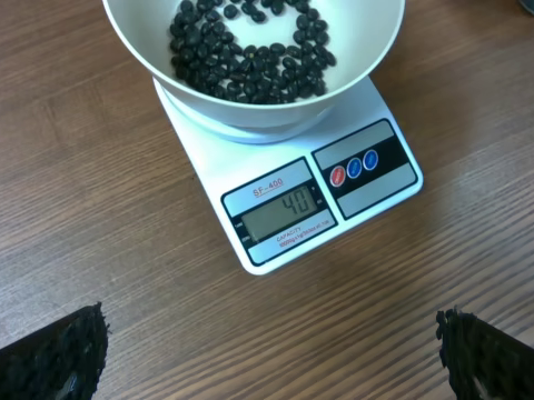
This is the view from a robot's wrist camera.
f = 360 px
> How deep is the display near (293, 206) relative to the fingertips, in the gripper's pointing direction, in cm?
About 15.7 cm.
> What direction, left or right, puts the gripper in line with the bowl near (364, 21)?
Right.
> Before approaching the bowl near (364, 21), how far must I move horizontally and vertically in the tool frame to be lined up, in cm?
Right by 5.3 cm; up by 7.4 cm.
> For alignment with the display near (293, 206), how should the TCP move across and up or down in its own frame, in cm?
Right by 0.7 cm; down by 4.3 cm.
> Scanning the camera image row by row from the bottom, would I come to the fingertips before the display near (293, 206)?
Yes.
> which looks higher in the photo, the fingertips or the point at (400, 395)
The fingertips.
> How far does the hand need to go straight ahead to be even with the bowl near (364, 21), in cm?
About 19.3 cm.
